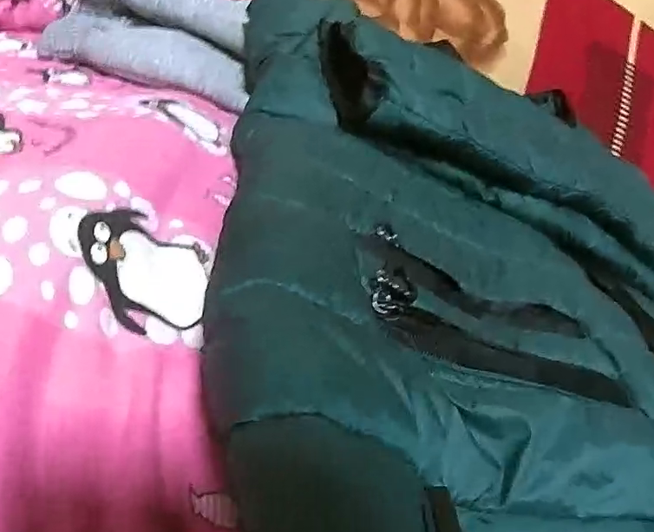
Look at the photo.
Checking the surface at (349, 121) against the surface at (366, 441), the farther from the camera turns out to be the surface at (349, 121).
Relative to the camera, the surface at (539, 296) sits at a depth of 8.6 inches.
The real-world distance between the surface at (34, 122) and the surface at (366, 441) is approximately 8.8 inches.
The camera sees the surface at (524, 117) at a depth of 13.3 inches.
